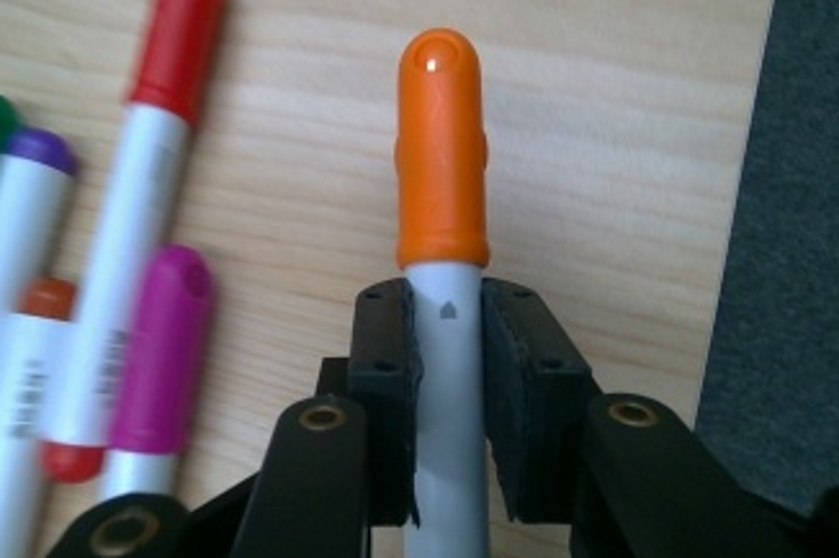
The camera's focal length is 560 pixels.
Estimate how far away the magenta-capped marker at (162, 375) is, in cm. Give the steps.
Physical span ≈ 1.6 cm
Opposite edges: (126, 368), (196, 382)
Span in the image = √((196 - 126)² + (382 - 368)²) = 71 px
Distance = focal length · physical span / span in the image = 560 · 1.6 / 71 = 12.6 cm
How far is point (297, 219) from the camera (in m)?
0.14
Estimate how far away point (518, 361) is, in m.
0.08
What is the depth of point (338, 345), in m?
0.14
